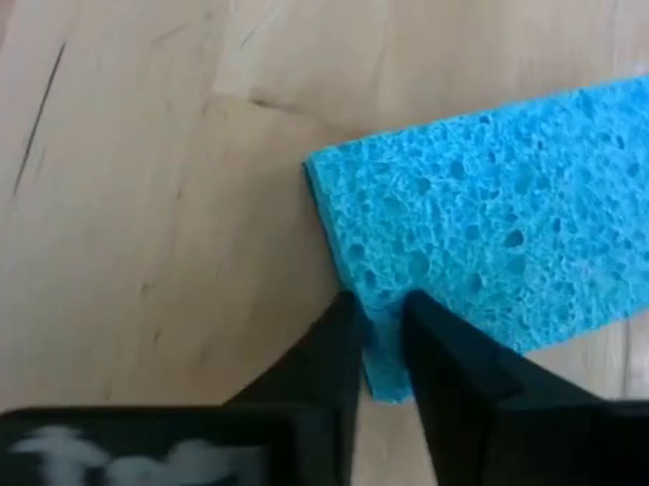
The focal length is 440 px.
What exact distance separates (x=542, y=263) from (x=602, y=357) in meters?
0.043

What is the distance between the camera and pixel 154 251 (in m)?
0.100

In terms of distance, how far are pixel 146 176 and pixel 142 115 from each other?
0.014m

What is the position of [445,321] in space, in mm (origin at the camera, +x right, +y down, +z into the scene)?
(25, 16, 89)

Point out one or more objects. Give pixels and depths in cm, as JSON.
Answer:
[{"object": "sponge", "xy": [513, 215], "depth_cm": 10.5}]

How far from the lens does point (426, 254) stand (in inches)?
3.95

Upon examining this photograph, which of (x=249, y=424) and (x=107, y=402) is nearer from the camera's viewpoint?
(x=249, y=424)

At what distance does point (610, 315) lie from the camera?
105 mm

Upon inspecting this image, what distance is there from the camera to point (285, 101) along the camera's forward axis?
11.2 cm

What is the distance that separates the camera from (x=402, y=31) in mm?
122

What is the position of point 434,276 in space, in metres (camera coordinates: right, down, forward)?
(0.025, 0.008, 0.100)

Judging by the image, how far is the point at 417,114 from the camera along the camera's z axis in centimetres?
11.9

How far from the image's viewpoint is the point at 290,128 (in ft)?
0.363

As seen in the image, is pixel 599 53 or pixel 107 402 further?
pixel 599 53

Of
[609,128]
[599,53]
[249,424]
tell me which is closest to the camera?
[249,424]

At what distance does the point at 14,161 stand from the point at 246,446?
0.298 feet

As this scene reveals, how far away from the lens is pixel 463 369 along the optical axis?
0.072 metres

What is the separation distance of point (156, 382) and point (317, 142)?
0.067 meters
